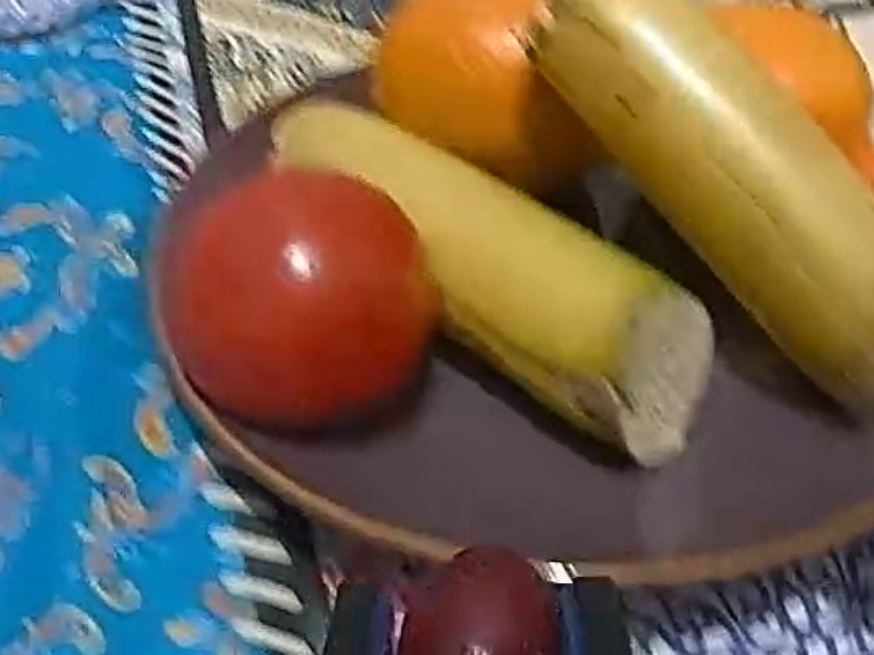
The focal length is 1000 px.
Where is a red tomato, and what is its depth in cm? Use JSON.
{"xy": [302, 302], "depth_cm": 17.2}
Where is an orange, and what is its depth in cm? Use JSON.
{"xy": [791, 44], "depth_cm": 23.6}
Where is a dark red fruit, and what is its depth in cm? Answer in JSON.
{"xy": [483, 633], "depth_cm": 11.8}
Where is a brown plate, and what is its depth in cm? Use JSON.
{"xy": [773, 478], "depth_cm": 19.1}
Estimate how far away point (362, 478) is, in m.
0.183
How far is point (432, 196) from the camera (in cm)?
20.8
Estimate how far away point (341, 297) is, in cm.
17.5
